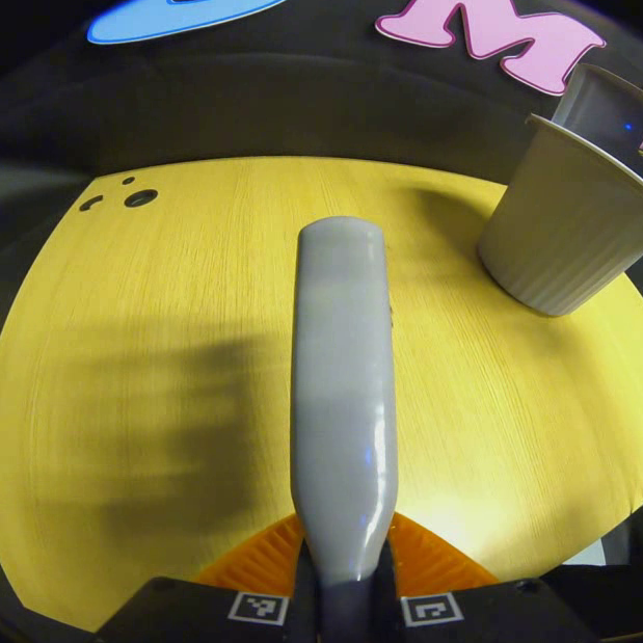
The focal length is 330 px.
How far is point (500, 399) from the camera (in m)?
0.303
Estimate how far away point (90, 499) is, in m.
0.185
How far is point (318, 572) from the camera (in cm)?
9.3
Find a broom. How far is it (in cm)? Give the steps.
Location: (344, 387)
Endpoints: (291, 473), (397, 472)
Span in the image = sqrt((397 - 291)**2 + (473 - 472)**2) = 106 px
Actual span ~ 3.5 cm
Depth = focal length * actual span / span in the image = 330 * 3.5 / 106 = 10.9 cm
